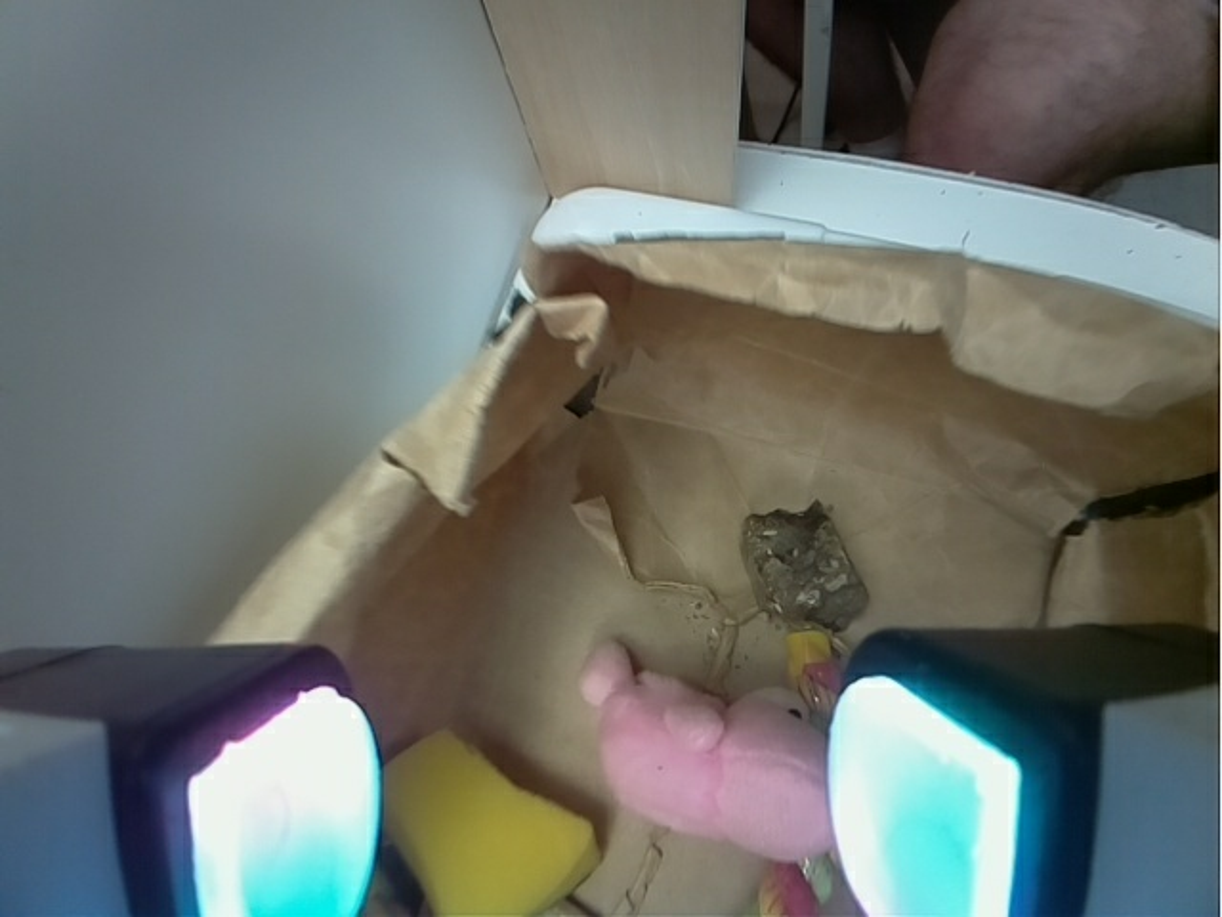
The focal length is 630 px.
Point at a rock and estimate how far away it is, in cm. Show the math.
Position in the image: (799, 568)
Opposite edges: (787, 513), (819, 623)
Apparent span = sqrt((819 - 787)**2 + (623 - 513)**2) = 115 px
Actual span ~ 3.4 cm
Distance = focal length * actual span / apparent span = 630 * 3.4 / 115 = 18.6 cm
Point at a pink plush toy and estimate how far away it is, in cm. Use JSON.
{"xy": [736, 772], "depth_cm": 15.1}
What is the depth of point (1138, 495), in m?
0.15
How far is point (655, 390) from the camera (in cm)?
22.1
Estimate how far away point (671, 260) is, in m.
0.10
